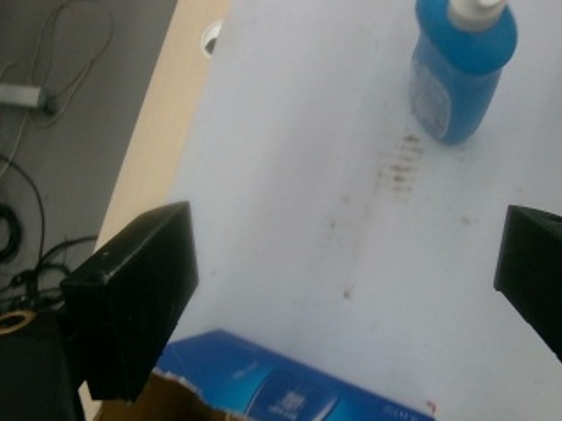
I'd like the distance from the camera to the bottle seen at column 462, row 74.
~250 mm
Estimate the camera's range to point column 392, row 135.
~410 mm
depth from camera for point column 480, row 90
~270 mm
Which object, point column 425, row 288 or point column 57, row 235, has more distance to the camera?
Point column 57, row 235
